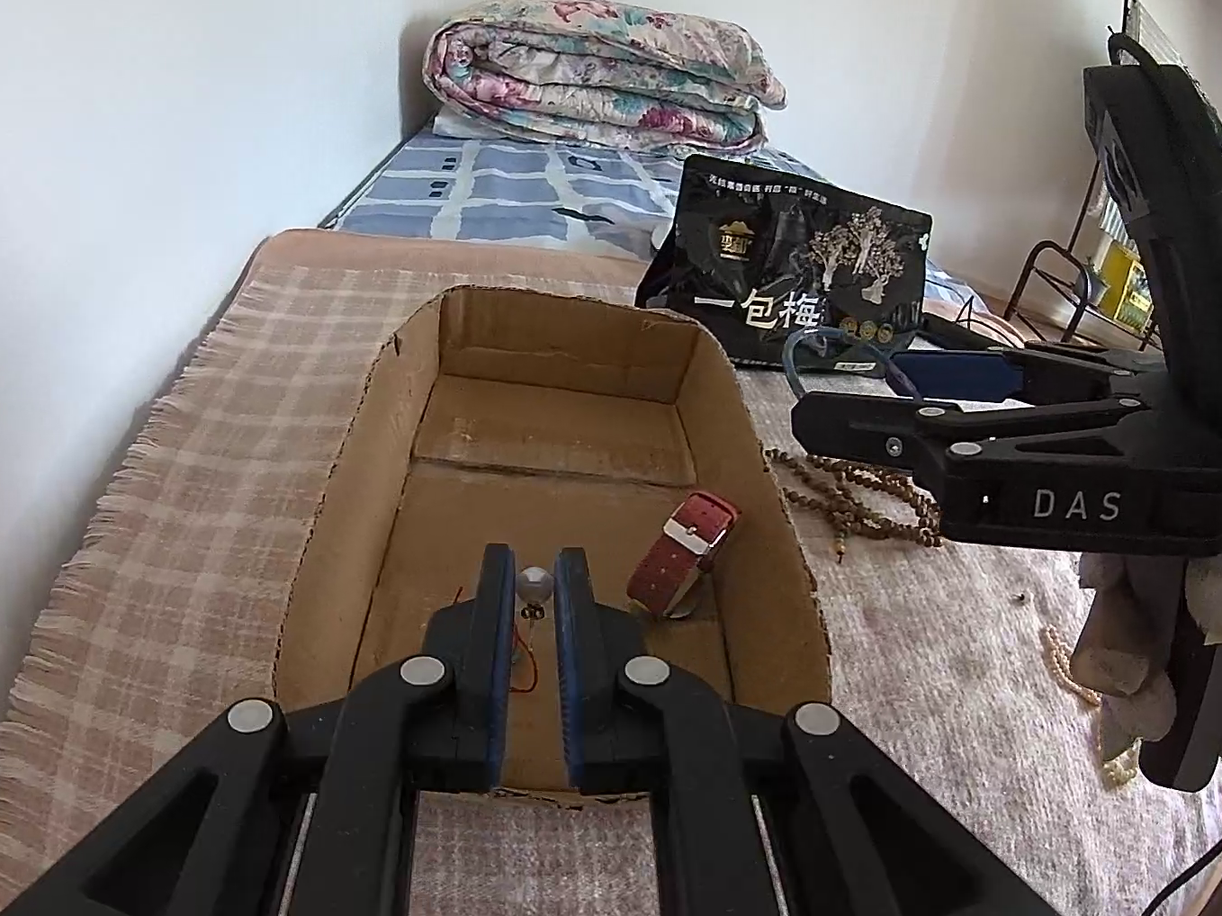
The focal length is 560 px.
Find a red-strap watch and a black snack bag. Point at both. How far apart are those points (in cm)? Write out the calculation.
Red-strap watch: pixel (685, 552), depth ≈ 19.7 cm
Black snack bag: pixel (788, 269), depth ≈ 36.1 cm
Gap across the image ≈ 20.6 cm
Depth gap = 36.1 − 19.7 = 16.4 cm
Straight-line distance = √(gap across the image² + depth gap²) = √(20.6² + 16.4²) = 26.3 cm
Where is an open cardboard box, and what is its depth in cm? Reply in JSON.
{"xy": [788, 566], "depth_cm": 19.0}
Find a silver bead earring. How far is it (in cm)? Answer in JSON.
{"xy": [534, 584], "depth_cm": 14.5}
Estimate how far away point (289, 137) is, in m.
0.49
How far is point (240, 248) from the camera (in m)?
0.43
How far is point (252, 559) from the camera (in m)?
0.23
